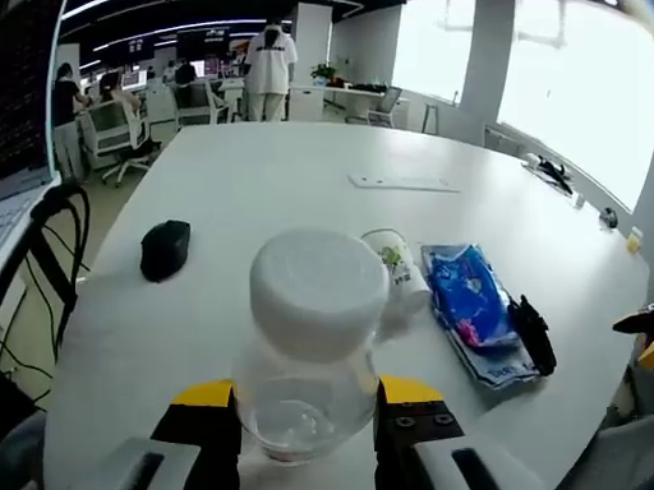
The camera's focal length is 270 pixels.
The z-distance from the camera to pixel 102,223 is 59.5 in.
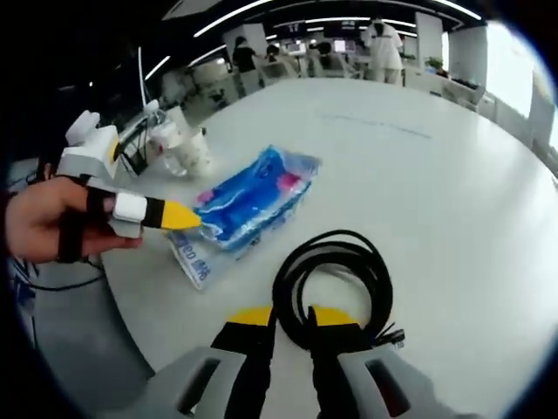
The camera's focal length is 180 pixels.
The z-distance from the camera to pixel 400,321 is 4.7 in.
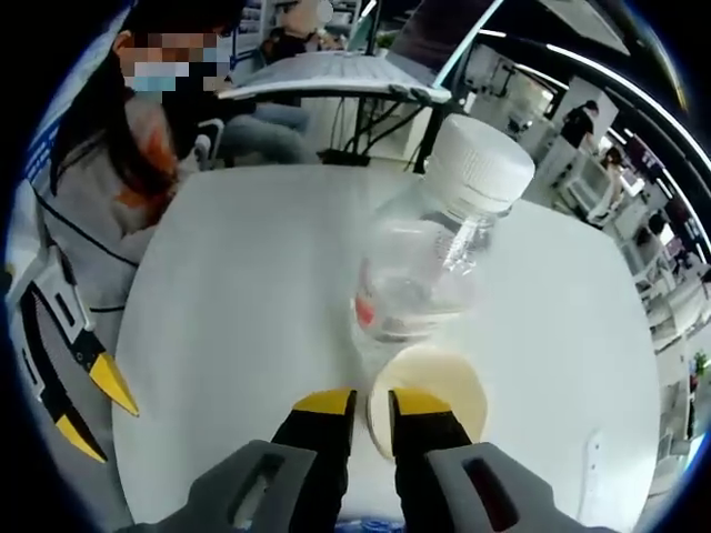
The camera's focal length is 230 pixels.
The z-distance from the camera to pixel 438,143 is 2.5 in.
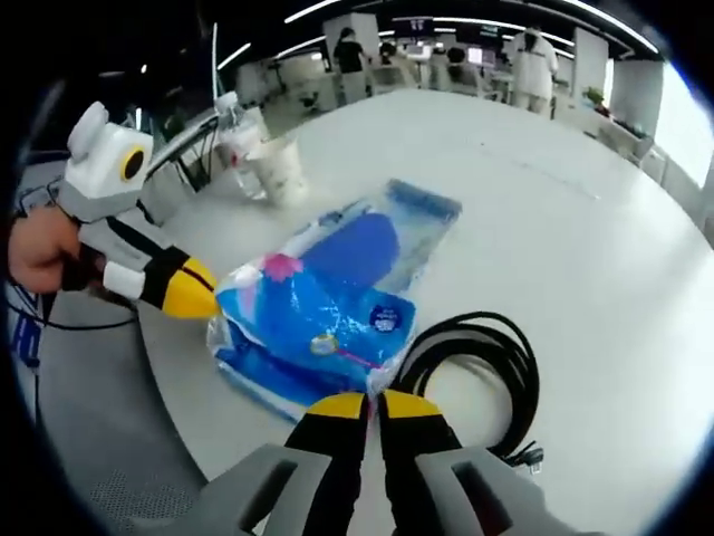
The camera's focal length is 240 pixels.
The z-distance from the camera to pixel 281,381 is 5.2 in.
